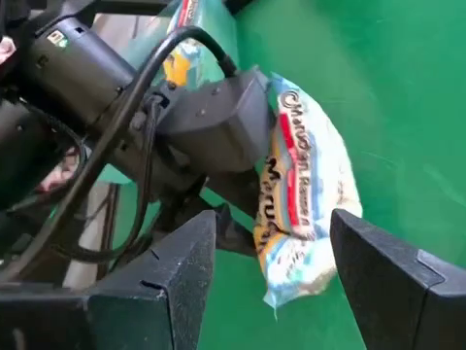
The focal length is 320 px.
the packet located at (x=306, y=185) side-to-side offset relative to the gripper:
Right by 18 millimetres
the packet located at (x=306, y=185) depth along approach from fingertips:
55 millimetres
